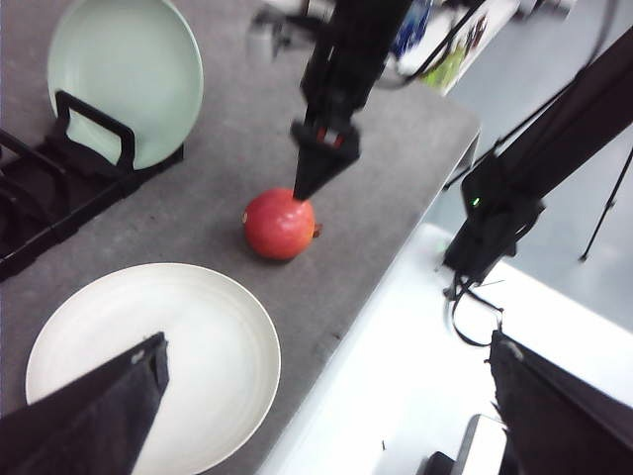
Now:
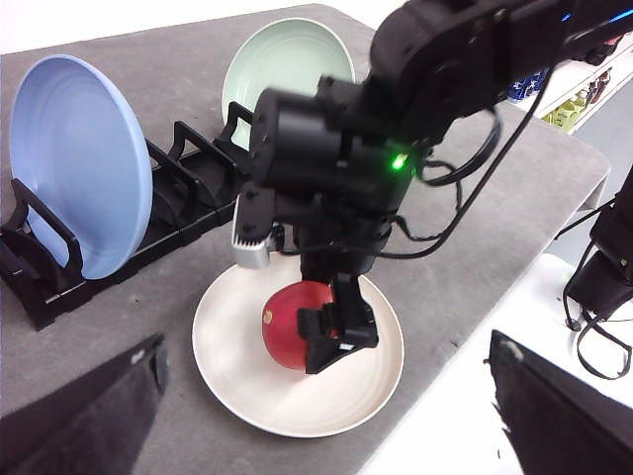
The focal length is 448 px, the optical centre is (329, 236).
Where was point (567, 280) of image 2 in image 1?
[443, 248]
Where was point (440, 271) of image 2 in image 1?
[321, 259]
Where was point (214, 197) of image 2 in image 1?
[45, 210]
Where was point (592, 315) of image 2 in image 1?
[465, 279]
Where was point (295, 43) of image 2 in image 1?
[127, 15]
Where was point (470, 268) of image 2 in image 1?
[350, 251]
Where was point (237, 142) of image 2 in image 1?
[75, 137]
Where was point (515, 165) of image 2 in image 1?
[392, 133]
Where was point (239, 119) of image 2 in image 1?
[72, 111]
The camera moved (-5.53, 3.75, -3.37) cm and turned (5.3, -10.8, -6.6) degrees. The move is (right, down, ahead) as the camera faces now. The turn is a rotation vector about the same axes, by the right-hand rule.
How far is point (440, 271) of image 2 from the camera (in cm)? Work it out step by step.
Match in image 1: (321, 259)
Lens distortion: small
Without the rotation = (321, 259) rotated by (-5.3, 10.8, 6.6) degrees = (401, 305)
Shift in x = 401 - 440 = -39 px
Pixels from centre = 401 - 329 = 72 px
Depth = (focal length × move right - pixels from centre × move ahead) / shift = (448 × (-5.53) - 72 × (-3.37)) / (-39) = (-2477.44 - (-242.64)) / (-39) = -2234.8 / (-39) = 57.3 cm
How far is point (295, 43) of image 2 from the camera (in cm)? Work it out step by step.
Match in image 1: (127, 15)
Lens distortion: small
Without the rotation = (127, 15) rotated by (-5.3, 10.8, 6.6) degrees = (249, 60)
Shift in x = 249 - 295 = -46 px
Pixels from centre = 249 - 329 = -80 px
Depth = (focal length × move right - pixels from centre × move ahead) / shift = (448 × (-5.53) - (-80) × (-3.37)) / (-46) = (-2477.44 - 269.6) / (-46) = -2747.04 / (-46) = 59.7 cm
